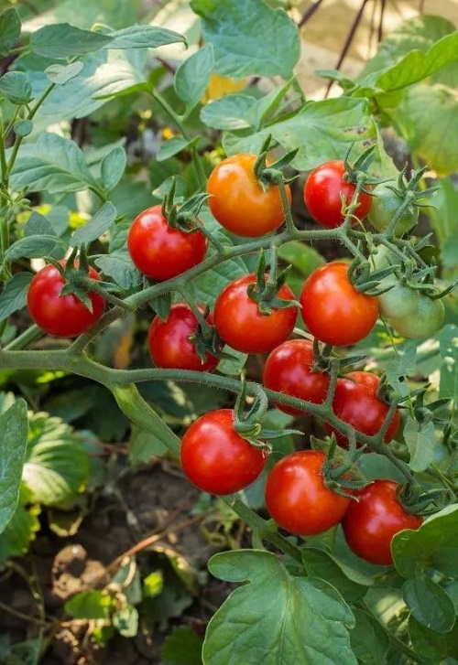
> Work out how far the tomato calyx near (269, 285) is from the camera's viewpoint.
45.1 centimeters
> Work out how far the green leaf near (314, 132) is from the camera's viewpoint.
55.2 centimeters
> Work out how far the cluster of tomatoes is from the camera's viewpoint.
46.0 centimeters
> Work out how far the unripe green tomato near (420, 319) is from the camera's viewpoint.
45.6 centimeters
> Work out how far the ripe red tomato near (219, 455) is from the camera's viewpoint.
46.1 centimeters
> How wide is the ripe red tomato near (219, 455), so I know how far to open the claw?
3.0 centimeters
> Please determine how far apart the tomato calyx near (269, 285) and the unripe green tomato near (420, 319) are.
5.6 centimeters
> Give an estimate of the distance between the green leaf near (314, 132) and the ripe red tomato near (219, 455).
16.4 centimeters
